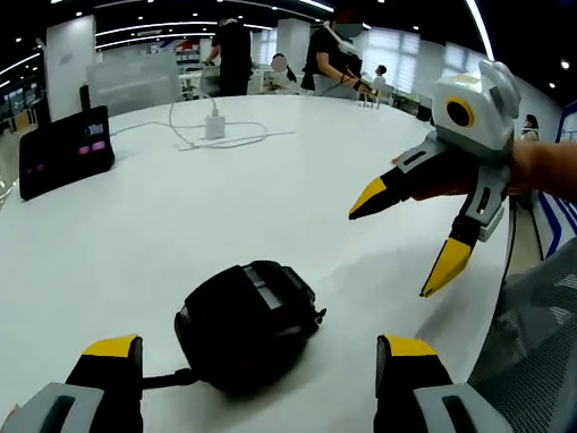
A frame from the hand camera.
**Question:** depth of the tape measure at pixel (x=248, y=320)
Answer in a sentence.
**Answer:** The distance from the camera to the tape measure at pixel (x=248, y=320) is 10.3 cm.

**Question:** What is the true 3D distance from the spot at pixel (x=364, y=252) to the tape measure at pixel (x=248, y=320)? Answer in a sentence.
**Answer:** A straight line from the spot at pixel (x=364, y=252) to the tape measure at pixel (x=248, y=320) would be 20.8 cm long.

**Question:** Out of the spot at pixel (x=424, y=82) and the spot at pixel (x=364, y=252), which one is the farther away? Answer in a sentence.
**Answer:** In terms of distance to the camera, between the spot at pixel (x=424, y=82) and the spot at pixel (x=364, y=252) the larger belongs to the spot at pixel (x=424, y=82).

